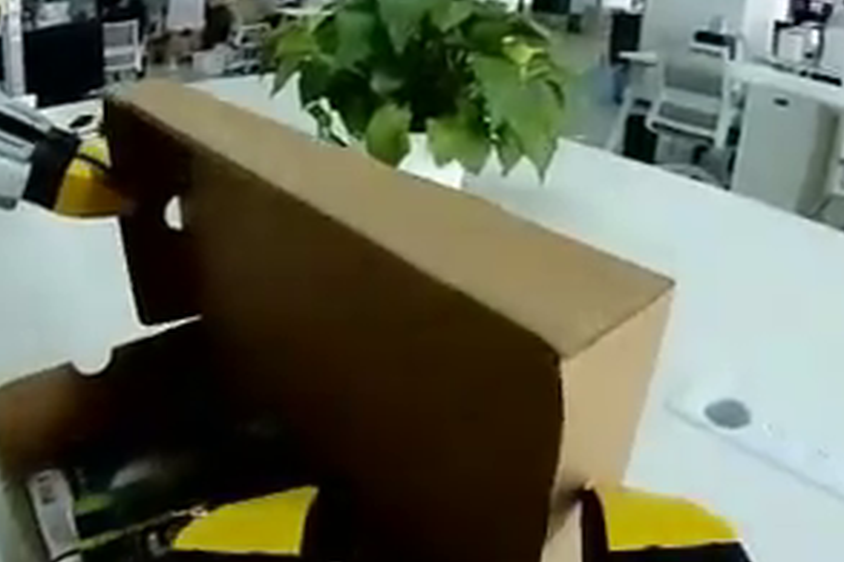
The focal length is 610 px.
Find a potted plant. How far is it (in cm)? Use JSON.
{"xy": [445, 79], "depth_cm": 63.5}
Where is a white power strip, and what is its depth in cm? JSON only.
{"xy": [836, 468], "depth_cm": 37.1}
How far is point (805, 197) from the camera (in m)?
2.711
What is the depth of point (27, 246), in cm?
63.8
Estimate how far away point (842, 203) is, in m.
2.610
